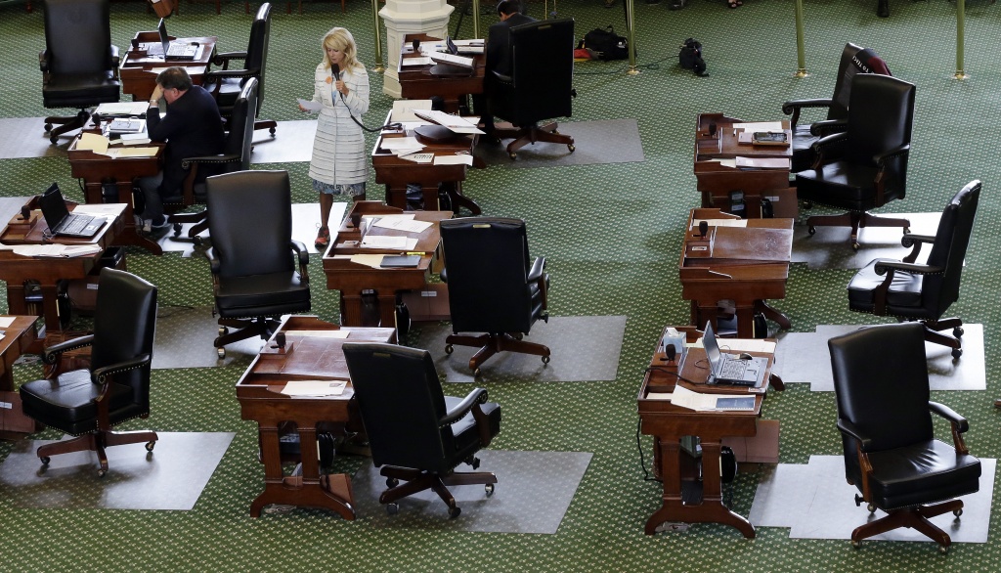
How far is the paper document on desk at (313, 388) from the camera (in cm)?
1440.6
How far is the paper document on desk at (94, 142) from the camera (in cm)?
2056.2
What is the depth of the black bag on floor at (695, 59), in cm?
2670.3
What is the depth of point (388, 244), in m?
17.500
